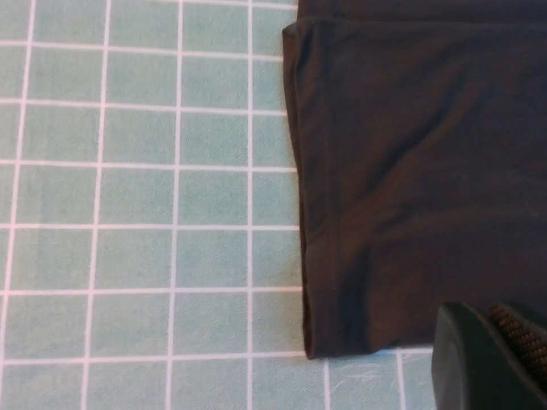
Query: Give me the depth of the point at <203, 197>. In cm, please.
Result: 33.4 cm or so.
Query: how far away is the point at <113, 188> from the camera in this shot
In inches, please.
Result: Approximately 13.0 in.
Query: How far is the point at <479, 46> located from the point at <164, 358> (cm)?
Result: About 29.8 cm apart.
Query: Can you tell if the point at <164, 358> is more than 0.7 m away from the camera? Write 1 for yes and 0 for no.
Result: 0
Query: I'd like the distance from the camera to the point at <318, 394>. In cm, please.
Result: It's about 31.5 cm away.
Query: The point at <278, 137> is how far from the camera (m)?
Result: 0.347 m from the camera.
